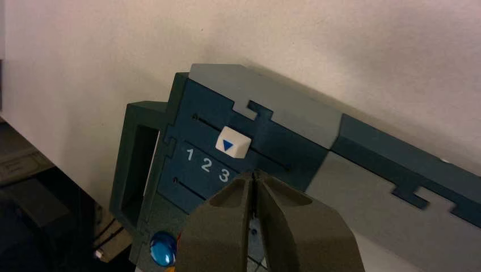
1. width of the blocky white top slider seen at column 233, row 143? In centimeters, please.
2.0 centimeters.
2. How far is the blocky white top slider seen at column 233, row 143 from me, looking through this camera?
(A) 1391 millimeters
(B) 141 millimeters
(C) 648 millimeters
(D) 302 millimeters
(B) 141 millimeters
